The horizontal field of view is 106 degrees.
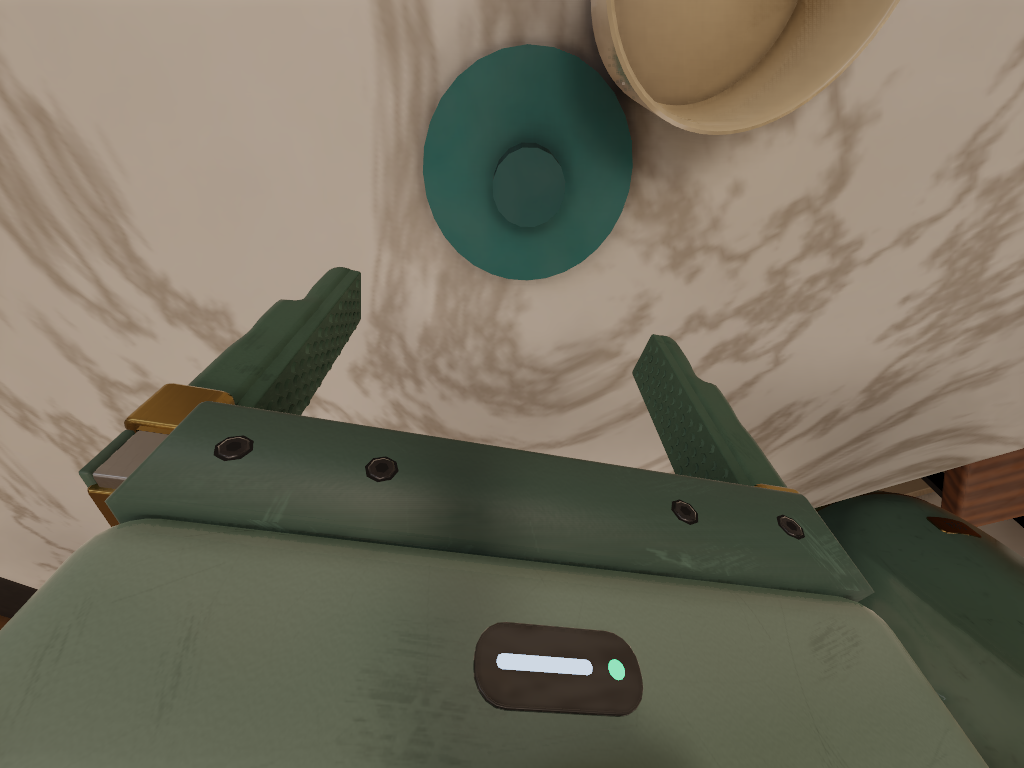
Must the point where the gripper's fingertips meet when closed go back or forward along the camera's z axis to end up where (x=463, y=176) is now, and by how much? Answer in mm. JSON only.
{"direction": "forward", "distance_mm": 53}

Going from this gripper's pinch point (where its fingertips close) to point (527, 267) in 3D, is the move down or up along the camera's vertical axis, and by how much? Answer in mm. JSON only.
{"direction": "up", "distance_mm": 48}

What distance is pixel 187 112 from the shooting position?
0.194 metres

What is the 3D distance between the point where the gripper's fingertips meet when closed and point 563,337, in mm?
130

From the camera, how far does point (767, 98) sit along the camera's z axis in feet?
0.515

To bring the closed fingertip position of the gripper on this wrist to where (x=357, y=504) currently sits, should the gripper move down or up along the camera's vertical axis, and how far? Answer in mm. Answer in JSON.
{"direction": "down", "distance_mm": 39}

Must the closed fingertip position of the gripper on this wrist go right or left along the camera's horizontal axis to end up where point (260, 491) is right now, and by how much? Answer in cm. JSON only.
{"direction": "left", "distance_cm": 3.2}

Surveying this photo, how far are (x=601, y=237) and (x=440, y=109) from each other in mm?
105

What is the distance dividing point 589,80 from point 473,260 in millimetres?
103

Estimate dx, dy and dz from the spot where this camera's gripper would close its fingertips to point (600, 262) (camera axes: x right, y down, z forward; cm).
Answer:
(5.6, -5.3, 9.1)

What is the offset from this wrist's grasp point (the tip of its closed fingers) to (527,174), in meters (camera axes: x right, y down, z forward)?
(0.009, -0.078, 0.036)

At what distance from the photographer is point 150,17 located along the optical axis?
0.173 m

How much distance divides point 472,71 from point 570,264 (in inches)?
4.13

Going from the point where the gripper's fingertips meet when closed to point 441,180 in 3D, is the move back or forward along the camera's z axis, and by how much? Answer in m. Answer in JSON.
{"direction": "forward", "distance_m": 0.054}

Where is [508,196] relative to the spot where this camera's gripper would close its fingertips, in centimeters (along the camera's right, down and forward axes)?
(-0.1, -7.1, 4.2)

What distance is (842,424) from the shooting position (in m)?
0.329

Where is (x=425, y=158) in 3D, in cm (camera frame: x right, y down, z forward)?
(-4.4, -11.6, 19.9)

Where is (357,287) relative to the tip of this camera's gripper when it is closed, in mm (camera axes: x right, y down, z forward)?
(-52, -11, -16)

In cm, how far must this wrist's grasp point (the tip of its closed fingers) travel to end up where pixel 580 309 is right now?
12.4

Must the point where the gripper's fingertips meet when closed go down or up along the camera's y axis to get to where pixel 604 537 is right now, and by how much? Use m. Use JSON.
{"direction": "down", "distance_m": 0.045}
